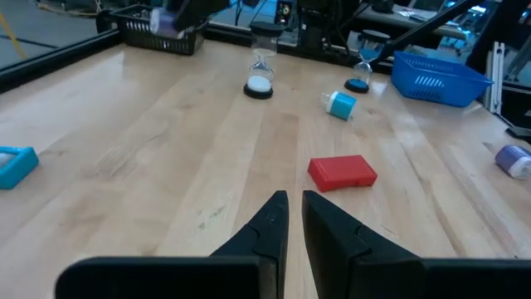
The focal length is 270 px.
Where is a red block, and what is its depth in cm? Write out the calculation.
Location: (336, 171)
Edge pixels: (311, 176), (372, 169)
Size in the image = sqrt((372 - 311)**2 + (176 - 169)**2) = 61 px
Actual size ~ 6.4 cm
Depth = focal length * actual size / size in the image = 270 * 6.4 / 61 = 28.3 cm
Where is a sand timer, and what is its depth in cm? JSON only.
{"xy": [375, 40], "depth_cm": 44.5}
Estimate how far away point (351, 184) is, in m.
0.266
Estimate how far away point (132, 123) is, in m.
0.302
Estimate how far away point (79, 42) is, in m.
0.417
